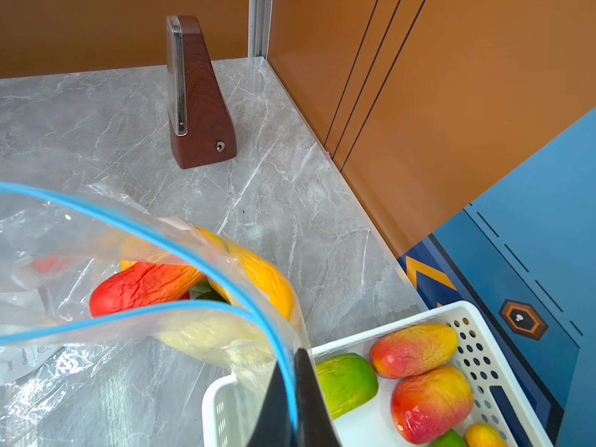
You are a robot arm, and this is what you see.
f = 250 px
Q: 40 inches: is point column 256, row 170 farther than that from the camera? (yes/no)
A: no
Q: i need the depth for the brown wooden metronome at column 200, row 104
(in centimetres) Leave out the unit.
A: 37.5
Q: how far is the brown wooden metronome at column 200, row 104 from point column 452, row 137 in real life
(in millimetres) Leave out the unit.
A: 352
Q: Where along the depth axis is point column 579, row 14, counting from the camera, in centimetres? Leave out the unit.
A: 20.4
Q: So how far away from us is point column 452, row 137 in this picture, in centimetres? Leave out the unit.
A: 32.3
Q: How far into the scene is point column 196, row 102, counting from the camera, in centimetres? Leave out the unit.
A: 37.1
